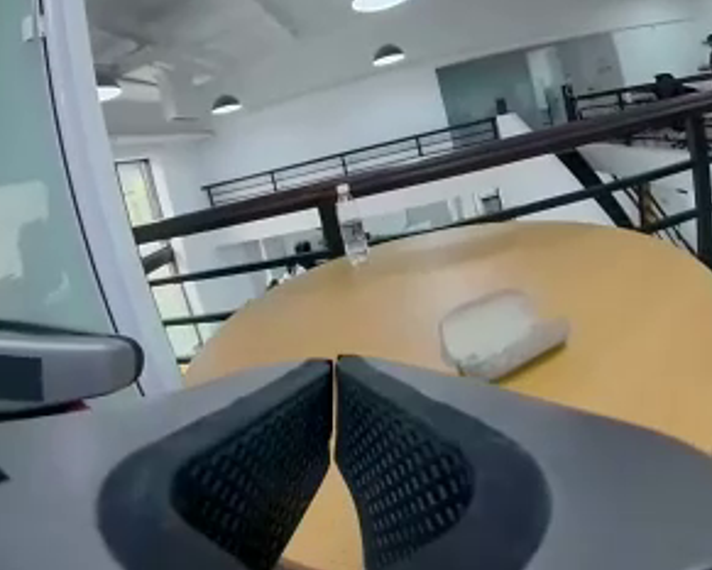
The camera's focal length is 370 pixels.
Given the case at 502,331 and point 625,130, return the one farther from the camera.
Point 625,130
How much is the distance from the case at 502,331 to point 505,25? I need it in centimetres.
665 centimetres
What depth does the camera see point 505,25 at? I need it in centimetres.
499 centimetres
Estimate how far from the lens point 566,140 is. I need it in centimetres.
101 centimetres
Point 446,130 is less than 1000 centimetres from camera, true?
Yep
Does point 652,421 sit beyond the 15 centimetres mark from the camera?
Yep
